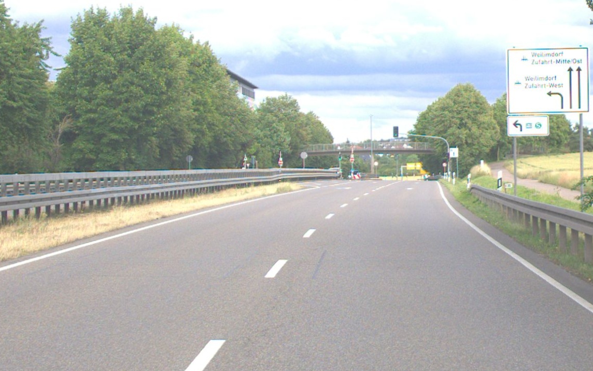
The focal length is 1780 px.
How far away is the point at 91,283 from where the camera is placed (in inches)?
836

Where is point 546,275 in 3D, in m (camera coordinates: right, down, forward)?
(3.30, 1.17, 23.29)

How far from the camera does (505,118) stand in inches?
2128

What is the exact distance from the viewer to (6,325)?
52.8ft

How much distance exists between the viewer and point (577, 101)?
176ft

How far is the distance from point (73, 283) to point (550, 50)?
3473 cm

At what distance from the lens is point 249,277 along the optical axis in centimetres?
2245

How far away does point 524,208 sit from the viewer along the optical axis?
45715 mm

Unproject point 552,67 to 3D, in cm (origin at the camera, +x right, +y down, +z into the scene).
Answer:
(779, -356, 5371)

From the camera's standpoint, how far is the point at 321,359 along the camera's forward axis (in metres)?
13.5

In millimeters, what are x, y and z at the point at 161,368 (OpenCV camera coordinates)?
(-978, 1323, 12980)

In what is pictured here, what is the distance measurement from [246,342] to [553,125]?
39951mm

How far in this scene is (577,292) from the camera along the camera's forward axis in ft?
65.8

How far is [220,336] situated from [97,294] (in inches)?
177

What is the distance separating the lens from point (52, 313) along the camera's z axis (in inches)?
682
